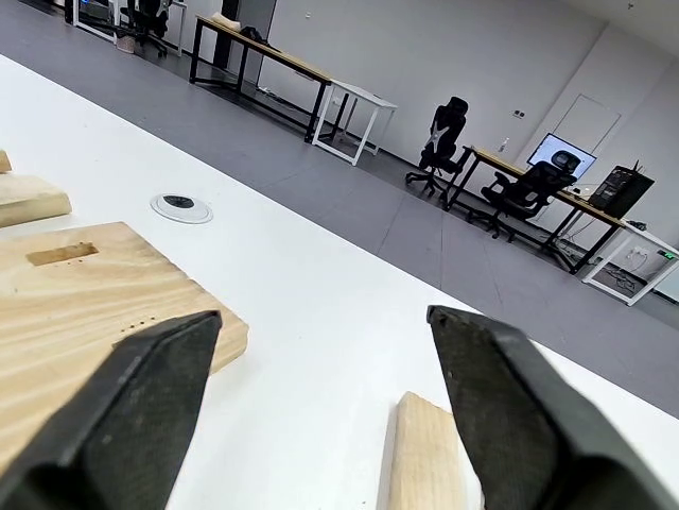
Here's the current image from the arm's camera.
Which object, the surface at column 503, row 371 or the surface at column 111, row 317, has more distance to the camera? I'd go with the surface at column 111, row 317.
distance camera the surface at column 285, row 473 0.182 m.
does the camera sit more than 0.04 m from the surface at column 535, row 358 Yep
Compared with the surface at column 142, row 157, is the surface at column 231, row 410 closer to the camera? Yep
